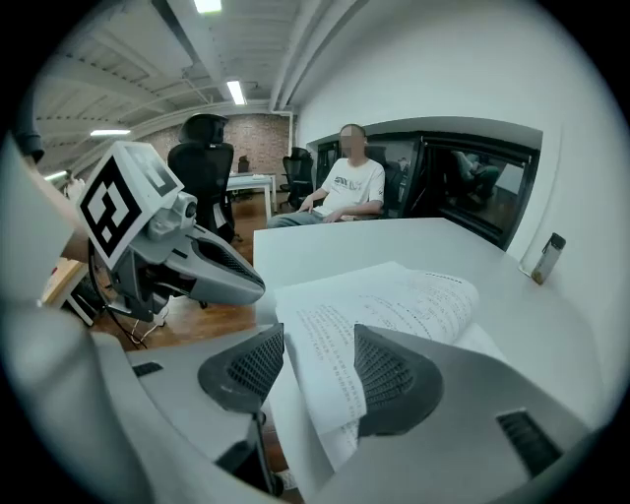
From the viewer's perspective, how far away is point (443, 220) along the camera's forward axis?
2.227 feet

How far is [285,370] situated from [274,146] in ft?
15.377

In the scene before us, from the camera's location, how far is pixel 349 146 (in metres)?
0.913

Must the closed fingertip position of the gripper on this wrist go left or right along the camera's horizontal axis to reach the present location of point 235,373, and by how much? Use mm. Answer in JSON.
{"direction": "left", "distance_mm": 35}

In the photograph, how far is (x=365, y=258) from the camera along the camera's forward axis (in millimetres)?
314

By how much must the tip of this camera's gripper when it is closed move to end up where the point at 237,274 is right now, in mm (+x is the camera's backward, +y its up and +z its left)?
(-35, 31, 77)

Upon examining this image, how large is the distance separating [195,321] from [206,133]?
4.032ft

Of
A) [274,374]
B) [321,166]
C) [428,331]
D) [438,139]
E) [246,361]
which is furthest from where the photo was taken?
[321,166]

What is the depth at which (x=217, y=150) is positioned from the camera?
2.151 ft

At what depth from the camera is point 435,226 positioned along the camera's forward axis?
0.554 metres

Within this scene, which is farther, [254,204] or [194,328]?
[254,204]

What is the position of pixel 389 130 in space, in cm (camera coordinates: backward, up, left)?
(-111.0, 118.2, -67.5)

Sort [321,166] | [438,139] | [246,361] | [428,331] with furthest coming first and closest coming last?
1. [321,166]
2. [438,139]
3. [428,331]
4. [246,361]

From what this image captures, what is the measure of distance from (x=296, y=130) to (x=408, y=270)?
442.8 cm

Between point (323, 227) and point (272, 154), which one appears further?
point (272, 154)

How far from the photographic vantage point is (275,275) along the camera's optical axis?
255 mm

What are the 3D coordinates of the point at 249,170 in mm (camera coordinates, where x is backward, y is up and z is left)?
(-3629, 2309, 1945)

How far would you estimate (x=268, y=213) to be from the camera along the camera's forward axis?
1.630 meters

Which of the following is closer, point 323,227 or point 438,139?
point 323,227

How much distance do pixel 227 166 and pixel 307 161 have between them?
1.424 m

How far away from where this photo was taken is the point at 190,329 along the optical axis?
80.3cm

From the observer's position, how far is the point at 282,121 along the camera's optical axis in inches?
123.83

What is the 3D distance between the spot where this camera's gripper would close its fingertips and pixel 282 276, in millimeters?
159

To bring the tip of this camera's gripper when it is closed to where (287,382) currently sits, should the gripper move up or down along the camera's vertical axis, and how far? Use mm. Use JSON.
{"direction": "down", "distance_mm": 74}

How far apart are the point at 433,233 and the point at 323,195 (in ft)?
3.044

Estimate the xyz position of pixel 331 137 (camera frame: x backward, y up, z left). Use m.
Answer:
(-1.932, 1.773, -0.186)

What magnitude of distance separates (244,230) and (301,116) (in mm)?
3024
